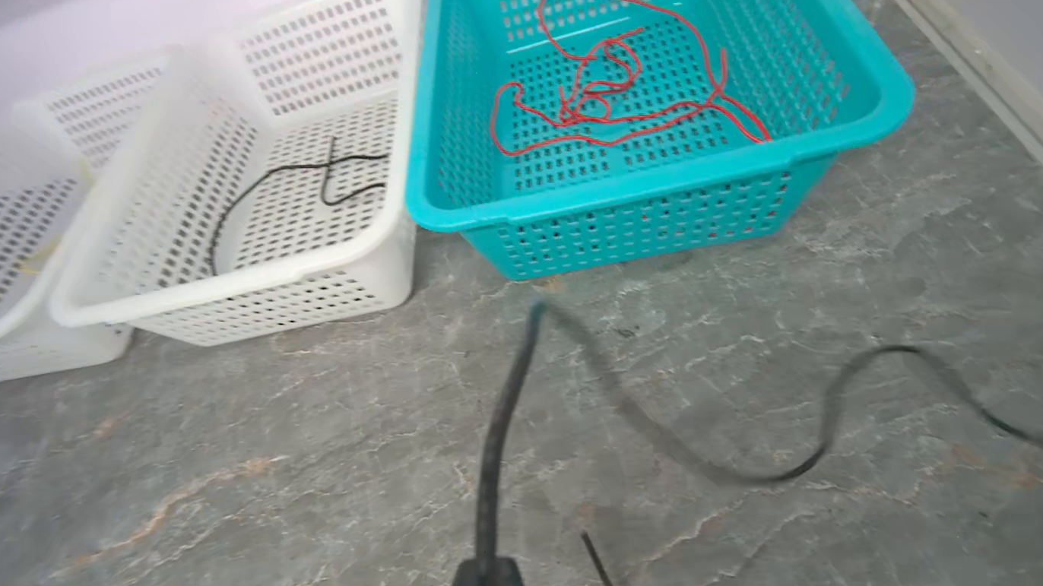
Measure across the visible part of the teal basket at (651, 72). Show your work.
Physical span ~ 26.1 cm
Edge pixels: (411, 157), (851, 2)
Apparent span = sqrt((851 - 411)**2 + (157 - 2)**2) = 467 px
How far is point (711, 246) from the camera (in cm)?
34.8
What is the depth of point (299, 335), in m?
0.41
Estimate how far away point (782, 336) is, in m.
0.30
